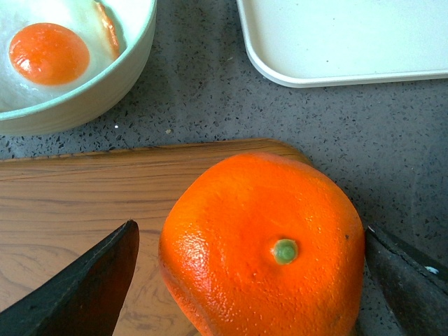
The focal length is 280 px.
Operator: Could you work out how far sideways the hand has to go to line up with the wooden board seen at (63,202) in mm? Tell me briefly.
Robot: 89 mm left, more or less.
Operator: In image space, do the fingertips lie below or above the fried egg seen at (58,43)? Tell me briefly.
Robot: The fingertips appear below the fried egg seen at (58,43) in the photo.
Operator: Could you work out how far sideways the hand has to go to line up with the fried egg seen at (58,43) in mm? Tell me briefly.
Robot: 98 mm left, more or less.
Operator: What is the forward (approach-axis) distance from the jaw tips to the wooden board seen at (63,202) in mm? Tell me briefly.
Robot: 35 mm or so.
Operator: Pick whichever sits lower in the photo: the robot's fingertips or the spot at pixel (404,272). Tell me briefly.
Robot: In the photo, the spot at pixel (404,272) appears lower than the robot's fingertips.
